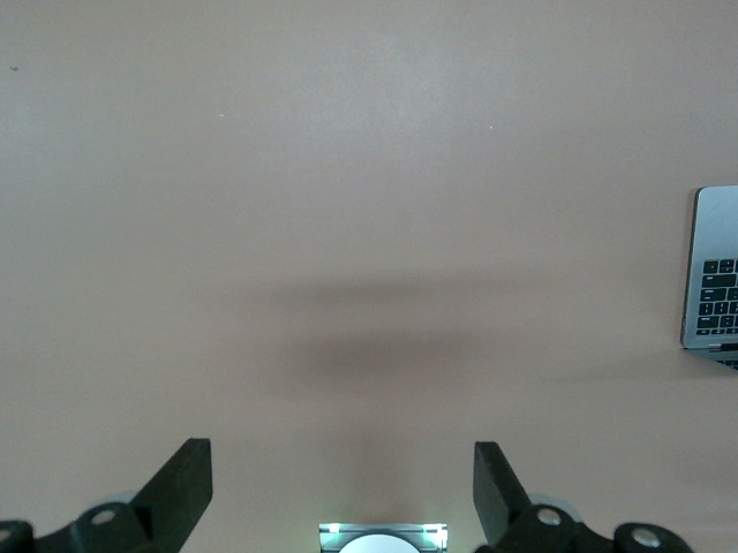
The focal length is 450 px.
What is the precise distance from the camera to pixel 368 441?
0.637 meters

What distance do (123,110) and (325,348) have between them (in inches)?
15.45

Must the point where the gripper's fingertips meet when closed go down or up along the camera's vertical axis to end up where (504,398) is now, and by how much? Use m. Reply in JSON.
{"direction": "down", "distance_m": 0.098}

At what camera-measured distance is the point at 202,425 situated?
64.1 cm

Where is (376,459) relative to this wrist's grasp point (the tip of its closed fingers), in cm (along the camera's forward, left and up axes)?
(47.8, -1.6, -19.4)

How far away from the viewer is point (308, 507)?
666 mm

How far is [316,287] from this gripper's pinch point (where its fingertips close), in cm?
43.2

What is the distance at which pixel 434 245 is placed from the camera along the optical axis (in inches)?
22.45

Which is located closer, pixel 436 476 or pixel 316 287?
pixel 316 287

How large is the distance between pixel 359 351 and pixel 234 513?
32.7cm

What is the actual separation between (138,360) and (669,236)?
0.722 meters

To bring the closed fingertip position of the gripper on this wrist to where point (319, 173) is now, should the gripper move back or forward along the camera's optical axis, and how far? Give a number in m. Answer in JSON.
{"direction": "forward", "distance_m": 0.391}

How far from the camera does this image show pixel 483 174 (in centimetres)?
54.8

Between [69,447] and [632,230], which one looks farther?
[69,447]

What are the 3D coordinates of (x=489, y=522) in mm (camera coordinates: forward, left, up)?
(127, -33, -69)

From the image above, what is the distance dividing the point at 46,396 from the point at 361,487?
475 millimetres

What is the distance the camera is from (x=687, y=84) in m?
0.517

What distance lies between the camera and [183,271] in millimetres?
590

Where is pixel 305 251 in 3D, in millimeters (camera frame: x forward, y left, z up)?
(578, 87, 39)

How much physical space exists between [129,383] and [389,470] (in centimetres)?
39.1

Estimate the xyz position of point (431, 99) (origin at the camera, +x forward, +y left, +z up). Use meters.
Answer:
(0.531, -0.071, 0.217)

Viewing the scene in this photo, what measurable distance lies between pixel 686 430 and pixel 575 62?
1.681ft

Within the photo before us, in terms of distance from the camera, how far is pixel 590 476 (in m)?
0.636

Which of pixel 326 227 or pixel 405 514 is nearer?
pixel 326 227

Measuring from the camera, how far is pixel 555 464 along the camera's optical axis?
24.96 inches
